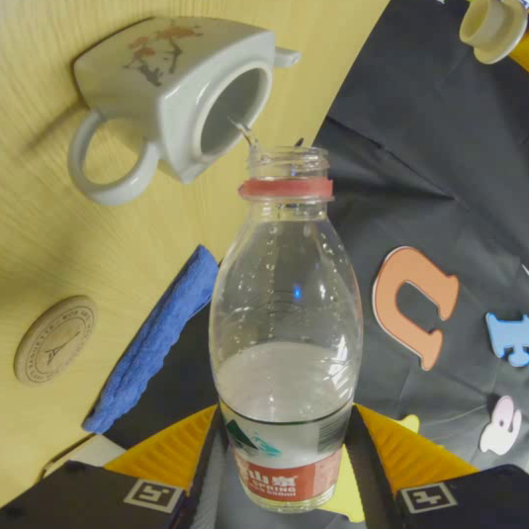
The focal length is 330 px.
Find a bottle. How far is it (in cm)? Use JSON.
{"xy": [284, 333], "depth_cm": 9.7}
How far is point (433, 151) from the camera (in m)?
0.678
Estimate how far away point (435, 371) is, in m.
0.716
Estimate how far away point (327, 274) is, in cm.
9.7
